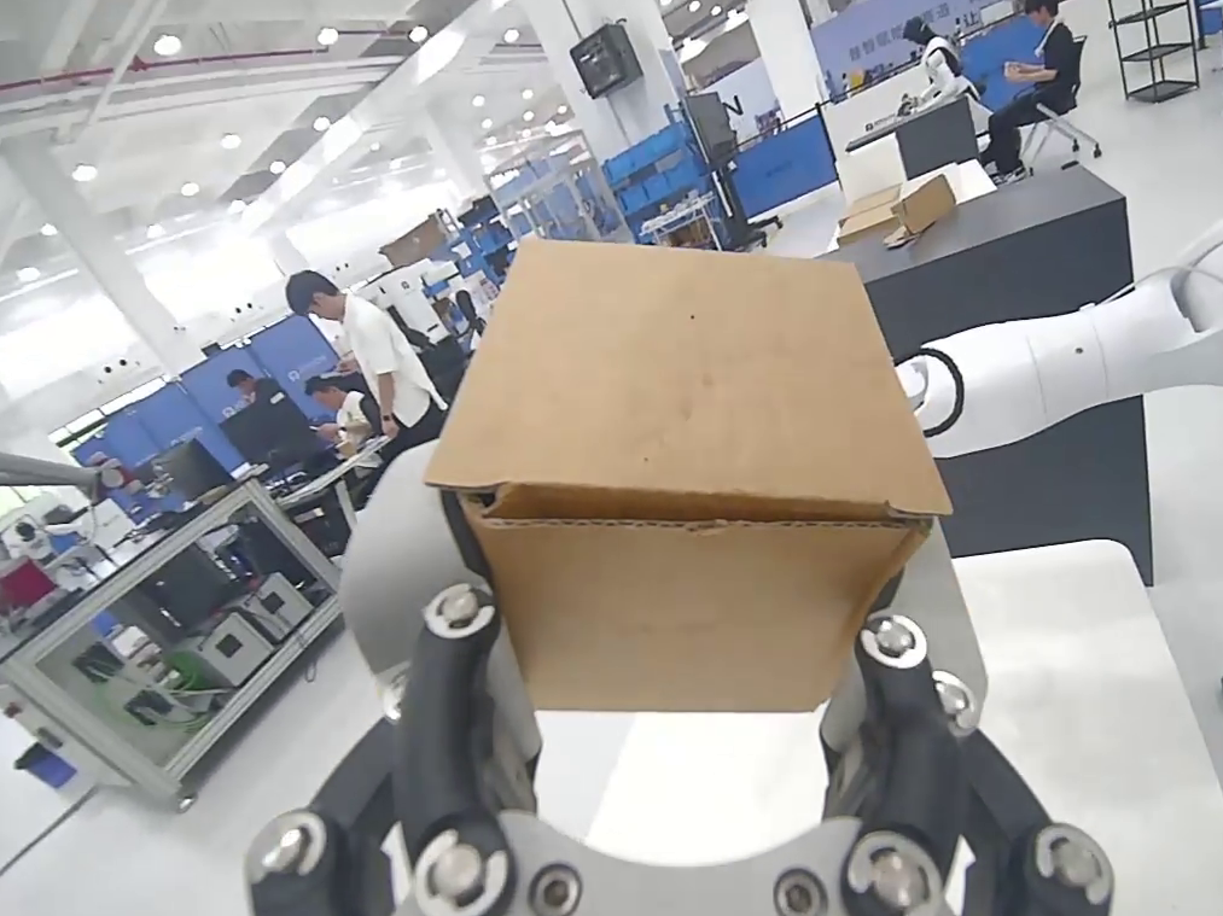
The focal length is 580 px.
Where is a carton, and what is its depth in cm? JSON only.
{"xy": [682, 451], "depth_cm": 9.7}
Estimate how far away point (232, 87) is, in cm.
675.8
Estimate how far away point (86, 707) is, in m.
2.08
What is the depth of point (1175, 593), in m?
1.27
